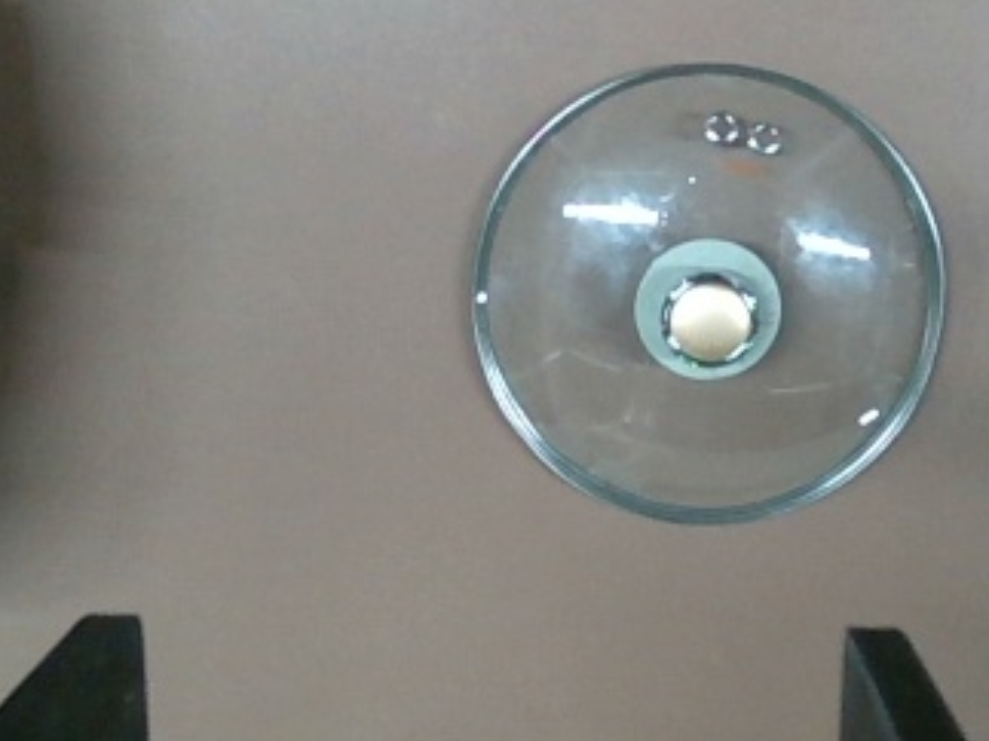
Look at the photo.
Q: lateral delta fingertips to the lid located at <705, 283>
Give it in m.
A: right by 0.074
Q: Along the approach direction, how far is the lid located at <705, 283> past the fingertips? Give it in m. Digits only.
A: 0.401
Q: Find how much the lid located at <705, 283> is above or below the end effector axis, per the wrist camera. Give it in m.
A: up by 0.008
